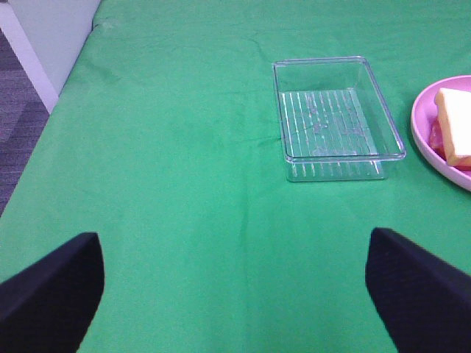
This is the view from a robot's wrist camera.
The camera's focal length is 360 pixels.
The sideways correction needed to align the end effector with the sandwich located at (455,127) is 26 cm right.
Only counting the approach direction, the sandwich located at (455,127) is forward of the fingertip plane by 31 cm.
